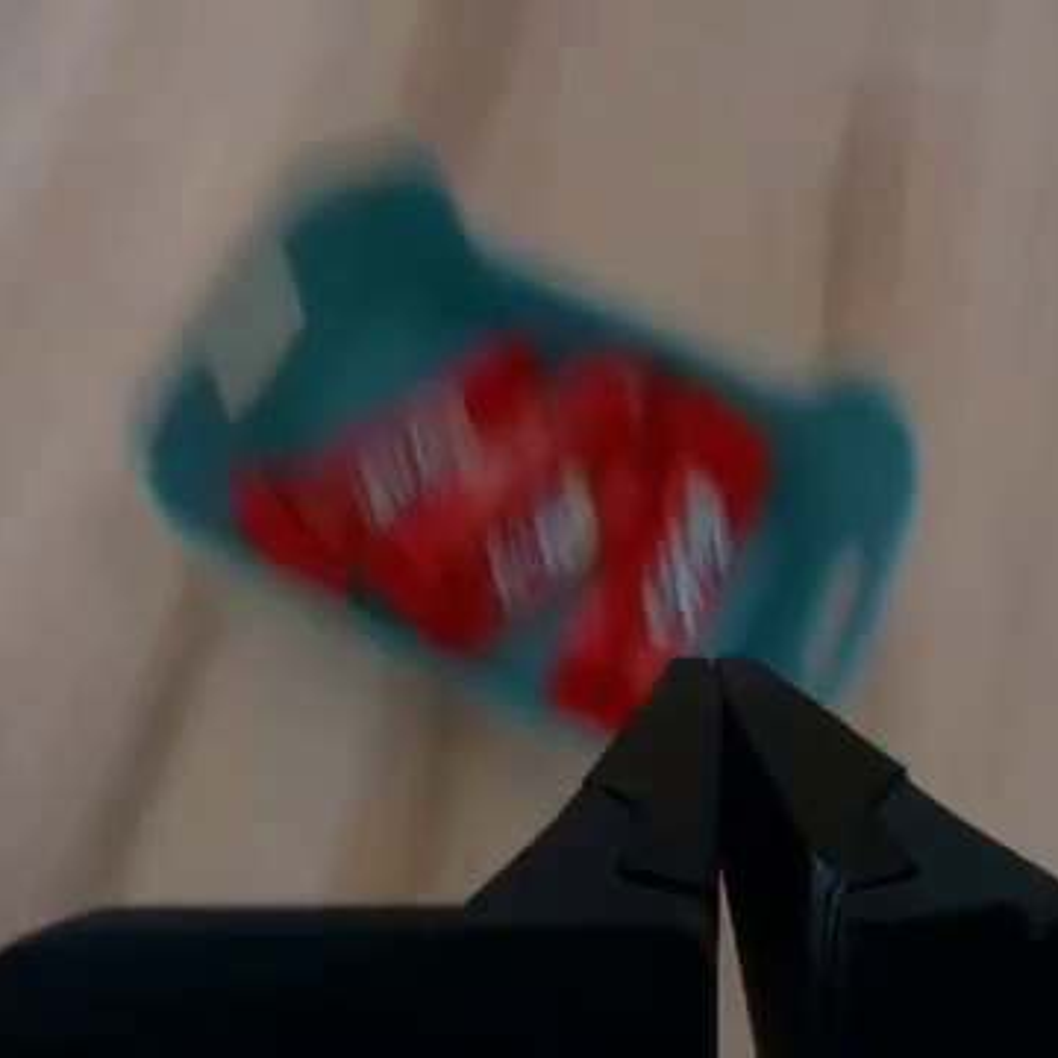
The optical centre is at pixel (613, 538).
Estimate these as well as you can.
Report the vector from the camera to the red candy bar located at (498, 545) as three numbers in mm, with axes x right, y up, z backward.
=> (-27, -2, -230)
With axes x right, y up, z backward, give the vector in mm that goes from the camera to the red candy wrapper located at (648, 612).
=> (9, -18, -229)
